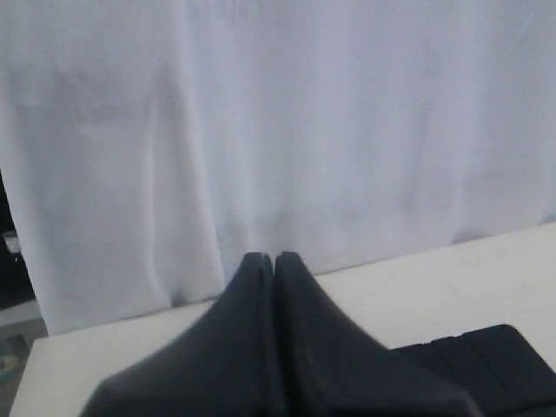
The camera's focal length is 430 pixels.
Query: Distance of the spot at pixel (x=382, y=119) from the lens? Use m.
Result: 0.606 m
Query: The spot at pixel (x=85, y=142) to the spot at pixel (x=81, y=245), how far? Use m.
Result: 0.150 m
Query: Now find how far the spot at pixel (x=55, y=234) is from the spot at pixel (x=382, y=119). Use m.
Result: 0.467 m
